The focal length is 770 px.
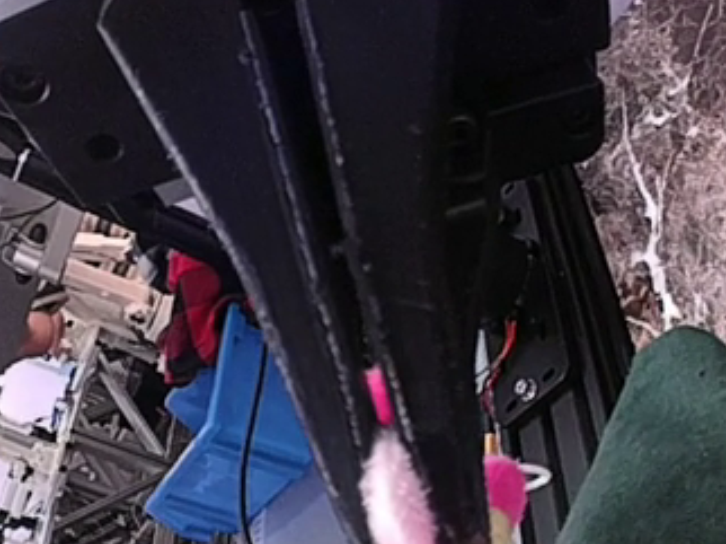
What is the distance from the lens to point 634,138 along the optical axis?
472 millimetres

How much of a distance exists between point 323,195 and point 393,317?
1.9 centimetres

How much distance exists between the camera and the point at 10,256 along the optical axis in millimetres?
900

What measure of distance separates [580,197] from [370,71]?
0.457m

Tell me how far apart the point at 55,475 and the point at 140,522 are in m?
0.538

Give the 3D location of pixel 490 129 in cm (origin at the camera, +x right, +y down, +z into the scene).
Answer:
(2.2, -2.5, 13.3)

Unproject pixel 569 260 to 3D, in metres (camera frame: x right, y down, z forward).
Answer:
(0.134, -0.007, 0.491)

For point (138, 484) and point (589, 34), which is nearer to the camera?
point (589, 34)

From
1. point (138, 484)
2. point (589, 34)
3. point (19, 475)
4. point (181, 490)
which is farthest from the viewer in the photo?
point (138, 484)

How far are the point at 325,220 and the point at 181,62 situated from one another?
1.09 inches

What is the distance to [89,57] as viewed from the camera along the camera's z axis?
109 mm

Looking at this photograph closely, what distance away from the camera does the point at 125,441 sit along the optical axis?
12.002 ft

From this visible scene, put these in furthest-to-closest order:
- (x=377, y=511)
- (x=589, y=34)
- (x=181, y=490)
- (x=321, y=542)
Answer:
(x=181, y=490), (x=321, y=542), (x=589, y=34), (x=377, y=511)

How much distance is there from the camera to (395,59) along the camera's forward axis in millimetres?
88

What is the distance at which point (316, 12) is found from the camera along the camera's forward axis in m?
0.090

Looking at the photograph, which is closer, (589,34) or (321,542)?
(589,34)

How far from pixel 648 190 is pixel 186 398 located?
0.577 meters

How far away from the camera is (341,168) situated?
8.6 centimetres

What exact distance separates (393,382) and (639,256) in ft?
1.246

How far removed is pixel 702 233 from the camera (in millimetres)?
384

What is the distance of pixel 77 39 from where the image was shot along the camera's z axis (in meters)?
0.106

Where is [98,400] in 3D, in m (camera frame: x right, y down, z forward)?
(-1.350, 0.649, 3.742)

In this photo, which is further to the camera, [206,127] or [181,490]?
[181,490]
